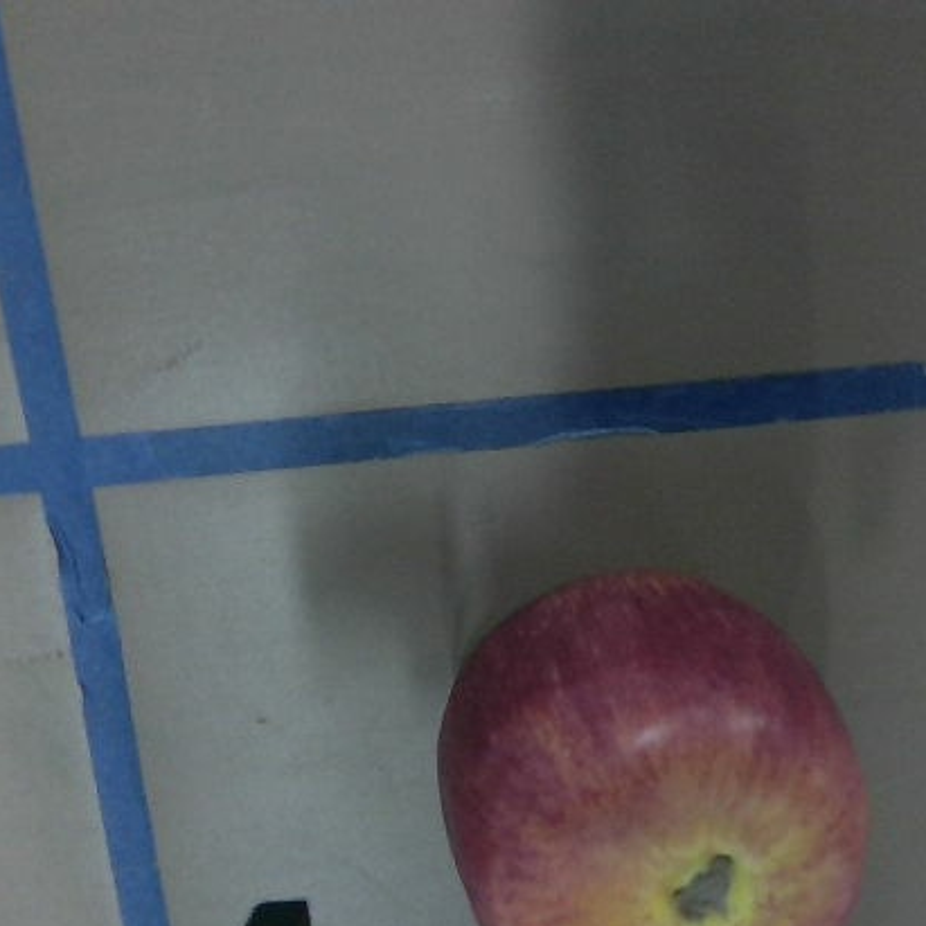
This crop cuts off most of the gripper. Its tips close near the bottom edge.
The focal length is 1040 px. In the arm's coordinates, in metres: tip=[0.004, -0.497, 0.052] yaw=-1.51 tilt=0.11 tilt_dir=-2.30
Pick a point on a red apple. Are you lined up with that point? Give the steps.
Red apple: pixel (654, 794)
Where the gripper would land: (618, 901)
Offset right in the picture: about 0.006 m
Offset up in the picture: about 0.019 m
Picture right, in the arm's axes = (cos(yaw), sin(yaw)) = (cos(-1.51), sin(-1.51)) = (0.061, -0.998)
Picture up, in the arm's axes = (-sin(yaw), cos(yaw)) = (0.998, 0.061)
Move = offset right * picture right + offset up * picture up = 0.006 * (0.061, -0.998) + 0.019 * (0.998, 0.061) = (0.019, -0.005) m
Goal = tip + move = (0.004, -0.497) + (0.019, -0.005) = (0.023, -0.502) m
Distance to move = sqrt(0.019^2 + (-0.005)^2) = 0.01965 m
Lined up (within 0.02 m)? 0.01965 < 0.02, so yes
